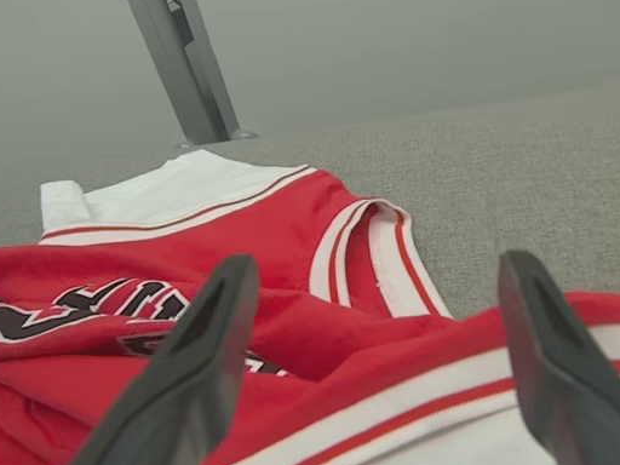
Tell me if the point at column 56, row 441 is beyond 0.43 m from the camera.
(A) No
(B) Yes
A
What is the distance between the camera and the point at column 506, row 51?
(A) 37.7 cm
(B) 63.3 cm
B
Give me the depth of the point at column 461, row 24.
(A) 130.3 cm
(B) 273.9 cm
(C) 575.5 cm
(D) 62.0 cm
D
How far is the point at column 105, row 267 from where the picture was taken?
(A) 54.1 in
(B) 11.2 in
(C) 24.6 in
B
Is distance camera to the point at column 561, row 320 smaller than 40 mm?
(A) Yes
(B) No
B
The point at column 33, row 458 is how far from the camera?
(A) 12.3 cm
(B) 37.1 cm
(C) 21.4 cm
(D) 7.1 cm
C
